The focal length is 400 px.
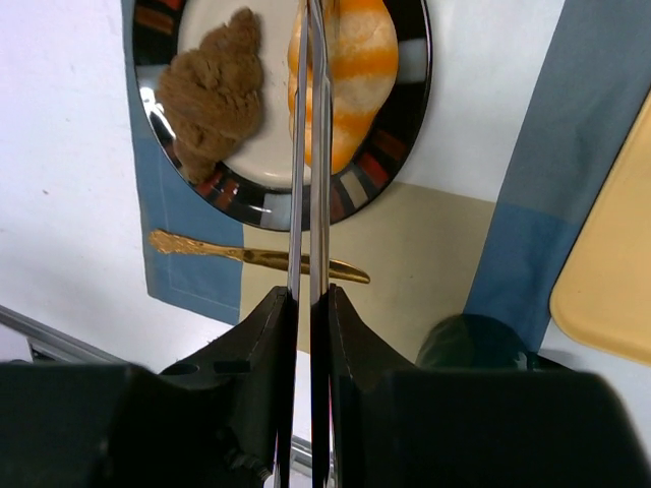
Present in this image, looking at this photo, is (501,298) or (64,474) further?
(501,298)

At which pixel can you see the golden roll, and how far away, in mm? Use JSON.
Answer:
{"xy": [356, 61], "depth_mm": 219}

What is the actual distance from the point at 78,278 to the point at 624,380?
55.0 cm

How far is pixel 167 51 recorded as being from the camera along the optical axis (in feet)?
0.96

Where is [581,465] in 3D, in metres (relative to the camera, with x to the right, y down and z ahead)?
(0.019, 0.016, 0.029)

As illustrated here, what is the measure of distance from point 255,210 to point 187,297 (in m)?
0.15

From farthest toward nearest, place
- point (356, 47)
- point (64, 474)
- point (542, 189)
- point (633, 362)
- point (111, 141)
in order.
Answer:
point (111, 141) > point (633, 362) > point (542, 189) > point (356, 47) > point (64, 474)

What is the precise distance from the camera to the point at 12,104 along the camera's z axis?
0.40m

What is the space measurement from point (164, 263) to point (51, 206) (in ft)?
0.52

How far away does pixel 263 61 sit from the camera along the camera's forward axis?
0.915 ft

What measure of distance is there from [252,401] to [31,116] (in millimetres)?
466

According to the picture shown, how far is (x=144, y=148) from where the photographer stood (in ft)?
1.17

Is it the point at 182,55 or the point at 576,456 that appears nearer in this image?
the point at 576,456

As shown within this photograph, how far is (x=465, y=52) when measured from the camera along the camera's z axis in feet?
0.78

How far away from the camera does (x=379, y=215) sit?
0.30 meters

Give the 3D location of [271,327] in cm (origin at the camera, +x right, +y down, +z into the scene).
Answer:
(-1.4, 1.9, 9.9)

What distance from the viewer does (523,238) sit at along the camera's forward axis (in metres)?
0.27

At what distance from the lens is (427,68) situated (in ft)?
0.75
